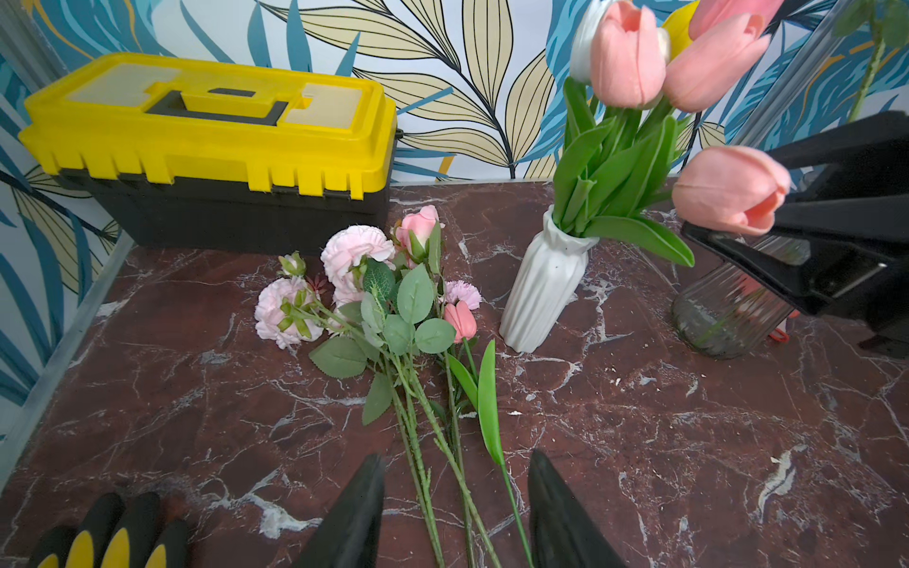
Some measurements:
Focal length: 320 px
How far to the side of the end effector does the thin green stem at 506,476 lie? Tell me briefly.
Answer: Approximately 53 millimeters to the right.
In order to align with the white vase, should the arm translate left or right? Tell me briefly.
Answer: Right.
From the jaws, how far left or right is the yellow tulip? Tell me briefly.
Answer: 132 millimeters to the right, roughly.
